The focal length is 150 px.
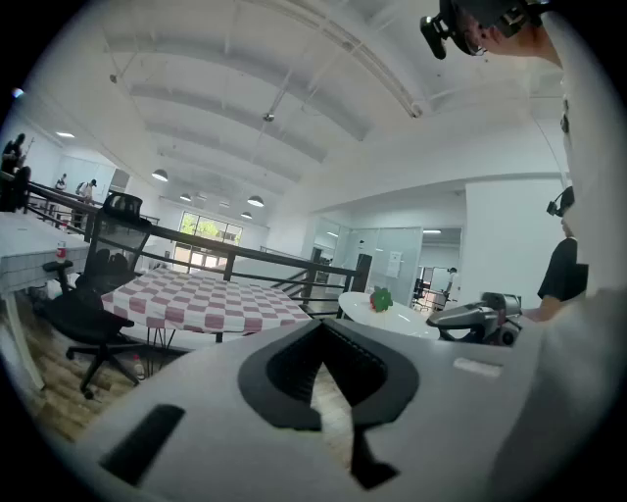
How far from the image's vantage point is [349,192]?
8.961 feet

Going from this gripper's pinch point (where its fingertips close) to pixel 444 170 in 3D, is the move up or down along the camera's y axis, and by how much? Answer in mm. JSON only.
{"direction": "up", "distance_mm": 1031}

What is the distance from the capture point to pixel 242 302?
0.822 m

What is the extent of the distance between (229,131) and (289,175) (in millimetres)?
2449

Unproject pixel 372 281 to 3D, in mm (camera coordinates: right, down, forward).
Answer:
(1666, 967, 4296)

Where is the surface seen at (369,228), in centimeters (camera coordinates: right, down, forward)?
(174.6, -71.3, 480.2)

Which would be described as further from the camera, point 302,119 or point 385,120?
point 302,119

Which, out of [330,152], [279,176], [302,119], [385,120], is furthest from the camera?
[279,176]

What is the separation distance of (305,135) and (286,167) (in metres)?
1.701

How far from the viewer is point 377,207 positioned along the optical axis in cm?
457.3

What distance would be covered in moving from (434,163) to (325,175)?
2.670 meters

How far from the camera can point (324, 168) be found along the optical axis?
12.465 ft

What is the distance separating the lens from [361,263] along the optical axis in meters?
2.181

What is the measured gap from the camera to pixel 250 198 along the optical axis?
14.201 ft

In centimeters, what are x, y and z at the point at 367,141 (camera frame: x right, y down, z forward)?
(102.4, -222.8, 255.9)

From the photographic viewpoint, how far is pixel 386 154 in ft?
6.995

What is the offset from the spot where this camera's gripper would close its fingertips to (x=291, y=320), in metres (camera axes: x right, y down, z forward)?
(-0.156, 0.340, 0.670)

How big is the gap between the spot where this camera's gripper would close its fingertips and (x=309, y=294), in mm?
3398

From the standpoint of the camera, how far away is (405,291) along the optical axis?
3400mm

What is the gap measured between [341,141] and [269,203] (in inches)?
183.07

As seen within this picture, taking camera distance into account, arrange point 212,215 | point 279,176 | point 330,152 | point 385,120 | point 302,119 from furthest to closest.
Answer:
point 212,215, point 279,176, point 330,152, point 302,119, point 385,120

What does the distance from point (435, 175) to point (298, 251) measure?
379.6cm

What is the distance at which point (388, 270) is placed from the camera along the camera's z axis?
3951 mm

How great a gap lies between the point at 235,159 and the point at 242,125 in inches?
64.59

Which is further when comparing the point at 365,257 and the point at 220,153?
the point at 220,153

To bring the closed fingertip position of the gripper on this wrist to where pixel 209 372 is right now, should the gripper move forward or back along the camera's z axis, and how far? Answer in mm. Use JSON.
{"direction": "back", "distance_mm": 63}

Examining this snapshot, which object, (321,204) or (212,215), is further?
(212,215)
